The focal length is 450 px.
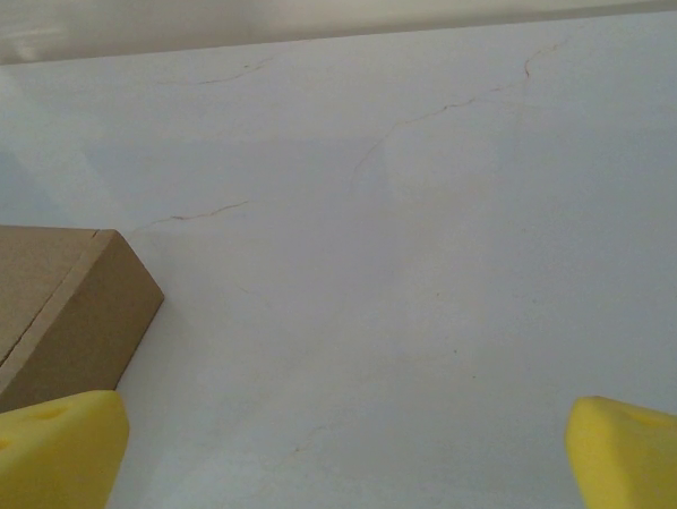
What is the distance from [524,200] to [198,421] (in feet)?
0.62

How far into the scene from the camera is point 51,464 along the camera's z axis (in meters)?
0.07

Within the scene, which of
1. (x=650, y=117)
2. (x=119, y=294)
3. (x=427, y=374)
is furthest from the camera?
(x=650, y=117)

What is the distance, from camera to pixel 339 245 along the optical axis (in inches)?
9.22

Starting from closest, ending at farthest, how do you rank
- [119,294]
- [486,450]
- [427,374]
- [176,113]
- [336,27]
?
[486,450]
[427,374]
[119,294]
[176,113]
[336,27]

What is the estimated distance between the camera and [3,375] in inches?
6.10

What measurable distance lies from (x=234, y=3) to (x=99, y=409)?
1.389 ft

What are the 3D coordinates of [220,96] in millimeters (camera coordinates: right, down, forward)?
(-97, -129, 364)

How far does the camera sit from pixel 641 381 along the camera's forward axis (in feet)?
0.53

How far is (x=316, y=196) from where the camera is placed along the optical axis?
0.26 m

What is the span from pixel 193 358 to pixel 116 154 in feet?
0.68

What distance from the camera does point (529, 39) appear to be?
336 mm

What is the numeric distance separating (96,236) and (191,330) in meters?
0.06

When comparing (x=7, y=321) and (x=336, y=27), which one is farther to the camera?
(x=336, y=27)

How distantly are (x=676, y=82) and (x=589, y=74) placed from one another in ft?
0.16

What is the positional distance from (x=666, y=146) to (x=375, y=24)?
26.4 cm

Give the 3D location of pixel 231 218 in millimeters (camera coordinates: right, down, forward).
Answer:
(-63, -21, 263)

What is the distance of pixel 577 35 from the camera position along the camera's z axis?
327 mm

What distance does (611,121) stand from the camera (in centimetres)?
25.9

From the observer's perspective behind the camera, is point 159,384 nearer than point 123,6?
Yes

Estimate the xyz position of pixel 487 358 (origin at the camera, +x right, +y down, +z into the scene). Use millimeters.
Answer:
(60, 42, 179)

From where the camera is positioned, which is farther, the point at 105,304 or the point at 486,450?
the point at 105,304

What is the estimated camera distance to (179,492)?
16.6cm
